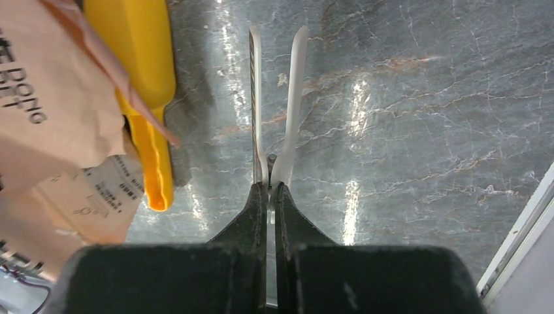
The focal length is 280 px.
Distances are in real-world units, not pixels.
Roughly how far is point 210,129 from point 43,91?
0.121m

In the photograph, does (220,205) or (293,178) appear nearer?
(293,178)

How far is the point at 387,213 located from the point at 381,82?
124 millimetres

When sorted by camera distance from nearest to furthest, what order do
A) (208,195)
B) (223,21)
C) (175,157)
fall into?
(223,21)
(175,157)
(208,195)

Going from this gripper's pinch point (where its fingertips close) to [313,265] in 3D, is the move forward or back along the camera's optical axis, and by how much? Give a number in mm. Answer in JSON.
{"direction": "back", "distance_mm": 117}

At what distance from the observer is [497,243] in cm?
24.2

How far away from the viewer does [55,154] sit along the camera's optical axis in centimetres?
17.5

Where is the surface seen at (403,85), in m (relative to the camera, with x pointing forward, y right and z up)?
(0.184, 0.084, 0.048)

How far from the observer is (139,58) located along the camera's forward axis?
18.5 cm

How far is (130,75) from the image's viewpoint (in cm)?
18.2

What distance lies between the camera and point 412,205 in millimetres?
240

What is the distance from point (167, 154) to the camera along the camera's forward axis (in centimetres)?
27.0

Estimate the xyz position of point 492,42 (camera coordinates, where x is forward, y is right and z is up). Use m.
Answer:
(0.158, 0.123, 0.065)

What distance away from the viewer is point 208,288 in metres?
0.031

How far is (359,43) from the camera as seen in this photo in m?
0.176

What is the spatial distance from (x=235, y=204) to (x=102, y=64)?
0.594 feet

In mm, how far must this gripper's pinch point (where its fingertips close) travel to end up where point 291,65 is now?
91

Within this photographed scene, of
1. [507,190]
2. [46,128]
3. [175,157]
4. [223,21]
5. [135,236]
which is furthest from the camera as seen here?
[135,236]

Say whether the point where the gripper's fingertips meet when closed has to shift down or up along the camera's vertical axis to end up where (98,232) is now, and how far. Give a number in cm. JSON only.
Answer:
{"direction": "down", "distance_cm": 4.1}

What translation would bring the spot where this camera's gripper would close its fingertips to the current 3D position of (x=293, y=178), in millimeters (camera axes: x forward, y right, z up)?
(108, 18, -1)

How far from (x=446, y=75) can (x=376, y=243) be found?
0.172m

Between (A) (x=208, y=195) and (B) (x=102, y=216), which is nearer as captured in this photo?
(B) (x=102, y=216)

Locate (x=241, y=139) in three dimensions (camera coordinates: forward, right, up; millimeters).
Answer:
(246, -30, 16)

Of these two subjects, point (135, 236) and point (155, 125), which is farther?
point (135, 236)

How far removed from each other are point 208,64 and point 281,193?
0.132 metres

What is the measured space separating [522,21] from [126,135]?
280 mm

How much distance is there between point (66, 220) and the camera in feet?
0.639
